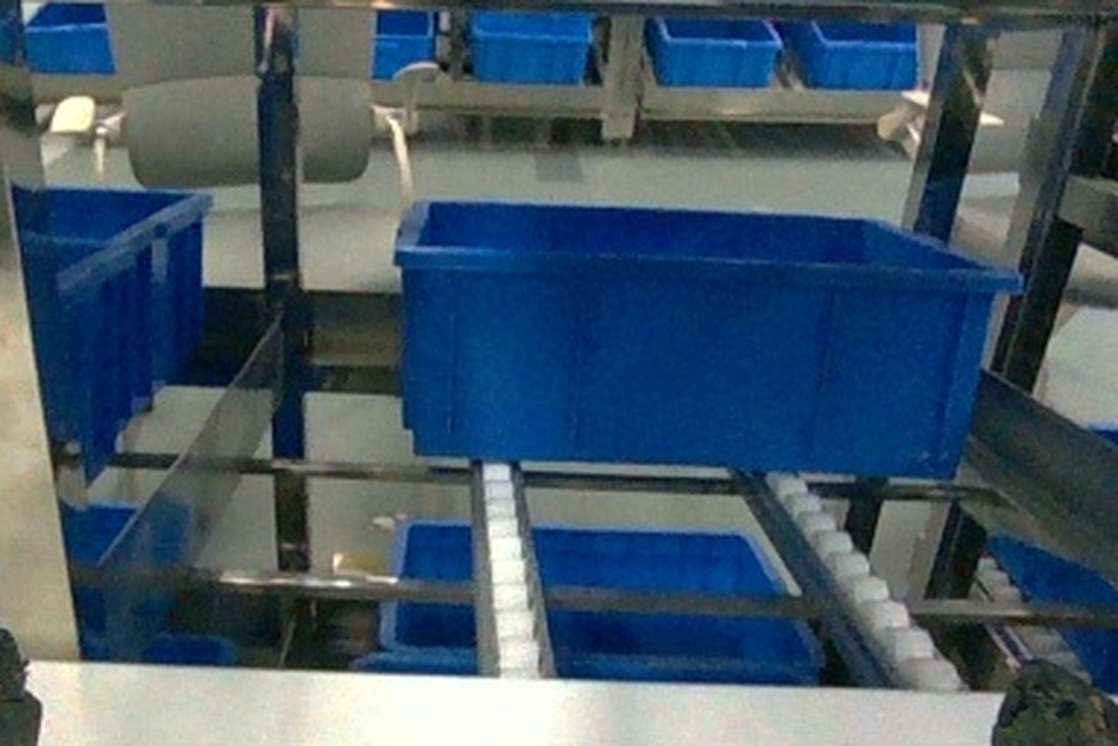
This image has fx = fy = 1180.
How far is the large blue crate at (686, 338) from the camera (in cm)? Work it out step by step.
Physical size ~ 44.2 cm
Endpoints: (405, 328), (981, 350)
Size in pixels = sqrt((981 - 405)**2 + (350 - 328)**2) = 576 px
Distance = focal length * physical size / size in pixels = 1180 * 44.2 / 576 = 90.5 cm
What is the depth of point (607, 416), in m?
0.926
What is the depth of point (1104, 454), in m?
0.852
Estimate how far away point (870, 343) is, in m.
0.900
